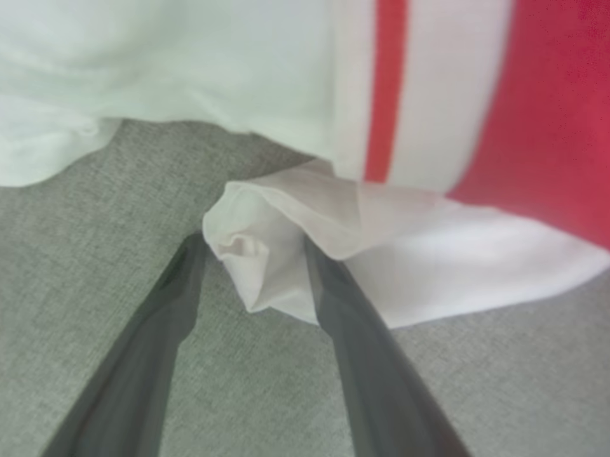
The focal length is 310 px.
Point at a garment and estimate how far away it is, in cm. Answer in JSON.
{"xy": [445, 258], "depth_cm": 8.8}
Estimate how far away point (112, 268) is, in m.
0.096
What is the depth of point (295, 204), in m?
0.080
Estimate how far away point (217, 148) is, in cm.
8.7
